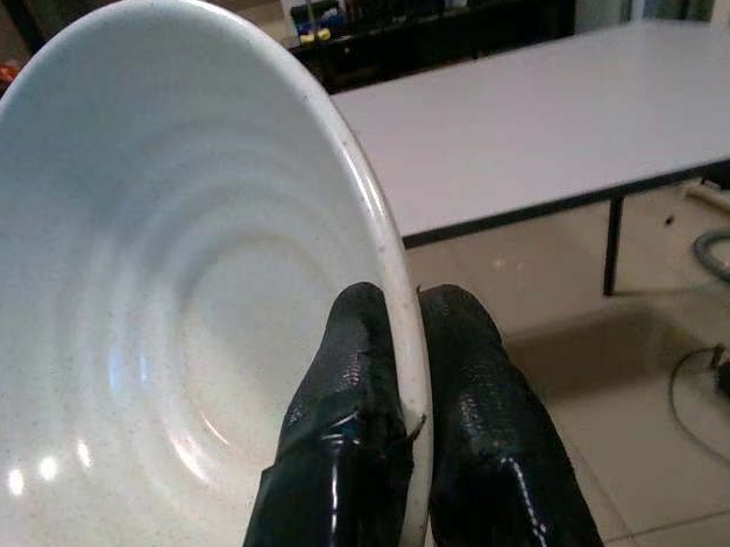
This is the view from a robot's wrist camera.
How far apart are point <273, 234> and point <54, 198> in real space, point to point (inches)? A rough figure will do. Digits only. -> 3
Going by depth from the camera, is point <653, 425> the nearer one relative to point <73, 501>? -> No
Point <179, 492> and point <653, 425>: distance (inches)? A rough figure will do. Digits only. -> 40
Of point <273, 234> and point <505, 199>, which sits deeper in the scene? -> point <505, 199>
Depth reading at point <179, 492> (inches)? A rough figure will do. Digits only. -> 5
